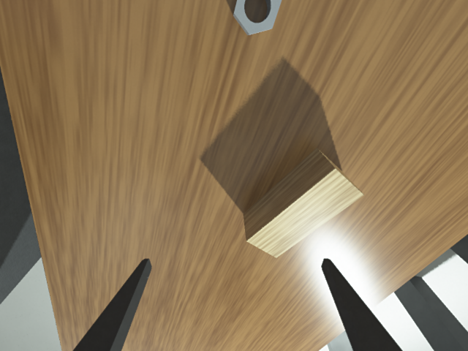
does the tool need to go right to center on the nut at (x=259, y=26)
yep
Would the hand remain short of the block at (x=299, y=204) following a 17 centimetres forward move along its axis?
nope
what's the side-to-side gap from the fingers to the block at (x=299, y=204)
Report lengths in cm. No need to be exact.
right 5 centimetres
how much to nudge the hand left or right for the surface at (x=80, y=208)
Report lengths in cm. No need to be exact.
left 16 centimetres
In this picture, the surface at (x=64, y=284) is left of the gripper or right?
left
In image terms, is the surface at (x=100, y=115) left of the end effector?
yep
